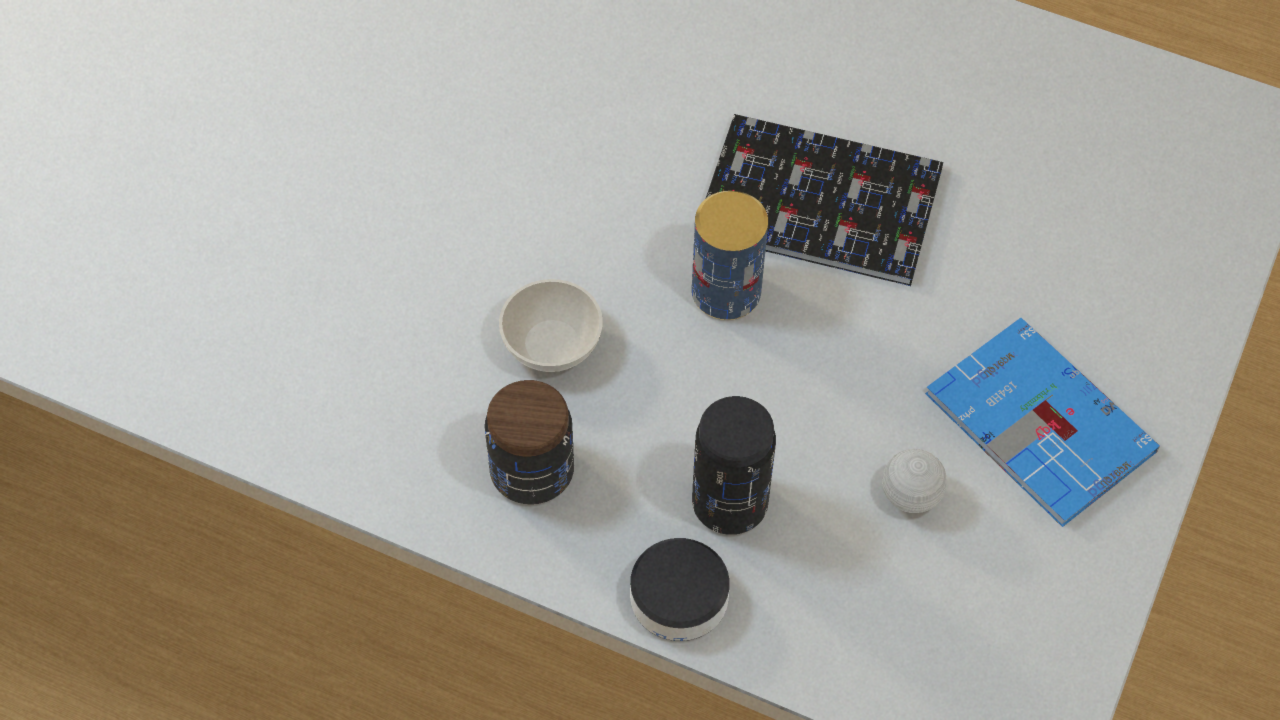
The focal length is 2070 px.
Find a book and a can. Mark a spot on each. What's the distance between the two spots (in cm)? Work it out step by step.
Book: pixel (1042, 421), depth ≈ 187.8 cm
Can: pixel (679, 589), depth ≈ 176.2 cm
Offset in the image plane ≈ 35.9 cm
Depth offset = 187.8 − 176.2 = 11.6 cm
Total distance = √(offset in the image plane² + depth offset²) = √(35.9² + 11.6²) = 37.7 cm
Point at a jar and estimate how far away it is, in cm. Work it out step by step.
Position in the image: (733, 465)
Edges: (694, 463), (772, 467)
Span in the image = √((772 − 694)² + (467 − 463)²) = 78 px
Actual span ≈ 6.5 cm
Distance from the camera = focal length × actual span ÷ span in the image = 2070 × 6.5 ÷ 78 = 172.5 cm
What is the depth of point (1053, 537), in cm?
183.0
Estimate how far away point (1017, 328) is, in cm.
193.1
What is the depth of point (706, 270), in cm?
188.9
